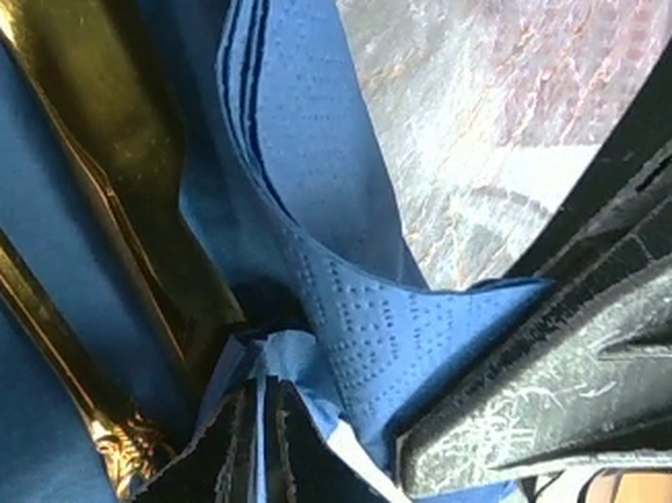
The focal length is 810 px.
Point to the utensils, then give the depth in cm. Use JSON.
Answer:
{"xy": [46, 87], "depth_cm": 9.8}

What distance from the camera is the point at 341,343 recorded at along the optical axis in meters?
0.11

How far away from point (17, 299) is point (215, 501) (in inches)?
1.51

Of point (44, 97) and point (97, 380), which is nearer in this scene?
point (44, 97)

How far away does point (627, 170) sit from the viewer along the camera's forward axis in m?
0.12

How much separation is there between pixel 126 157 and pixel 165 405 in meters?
0.05

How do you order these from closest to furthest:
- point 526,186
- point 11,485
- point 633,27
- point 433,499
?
point 11,485 < point 433,499 < point 526,186 < point 633,27

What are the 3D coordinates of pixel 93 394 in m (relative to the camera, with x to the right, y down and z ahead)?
(-0.038, 0.022, 0.122)

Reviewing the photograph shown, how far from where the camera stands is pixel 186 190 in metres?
0.13

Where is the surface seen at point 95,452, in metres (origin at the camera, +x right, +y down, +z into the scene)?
(-0.040, 0.033, 0.129)

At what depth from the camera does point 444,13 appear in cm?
18.7

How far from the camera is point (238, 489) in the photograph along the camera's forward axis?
10.5 centimetres

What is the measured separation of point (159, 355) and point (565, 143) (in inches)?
8.07

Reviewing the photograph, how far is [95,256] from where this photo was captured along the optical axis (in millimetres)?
115

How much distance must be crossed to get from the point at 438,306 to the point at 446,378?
18mm

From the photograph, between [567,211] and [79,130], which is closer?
[79,130]

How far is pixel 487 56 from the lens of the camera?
0.705 ft

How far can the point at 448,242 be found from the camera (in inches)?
9.23
